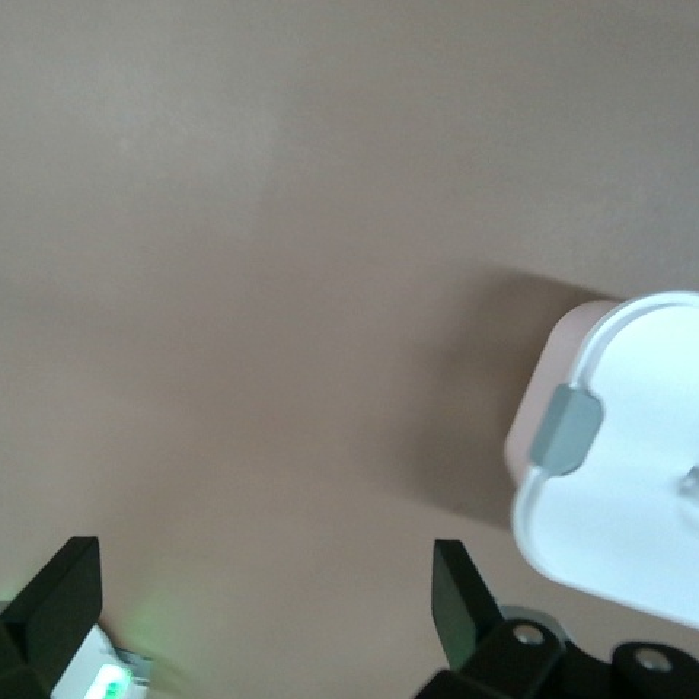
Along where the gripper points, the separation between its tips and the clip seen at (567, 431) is twenty-four centimetres.
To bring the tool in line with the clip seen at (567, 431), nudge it right.
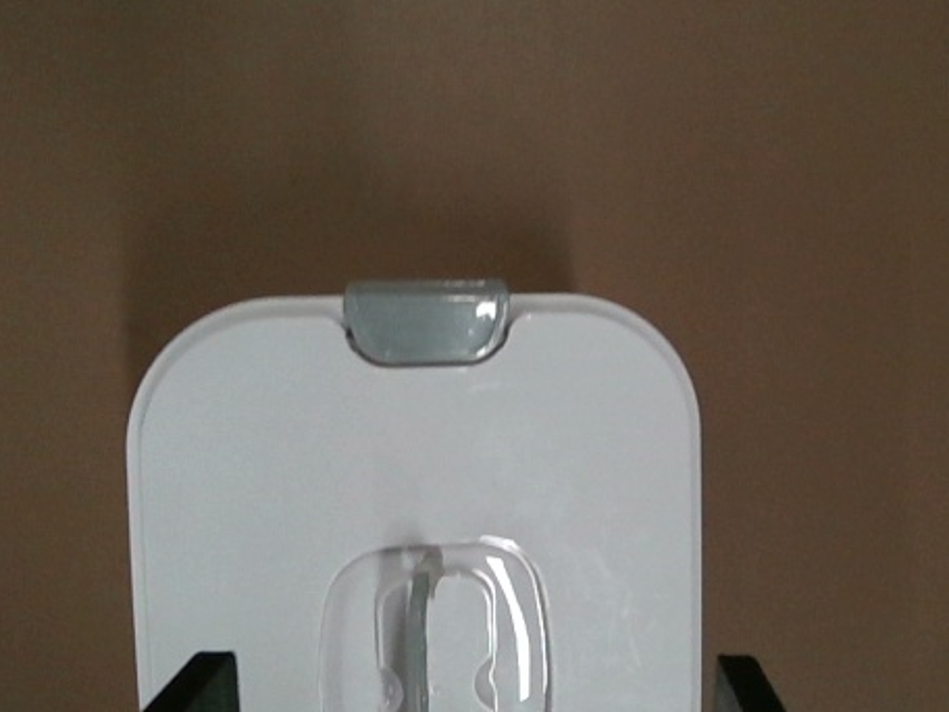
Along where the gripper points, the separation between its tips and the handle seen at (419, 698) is seventeen centimetres.
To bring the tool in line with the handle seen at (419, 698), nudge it left.
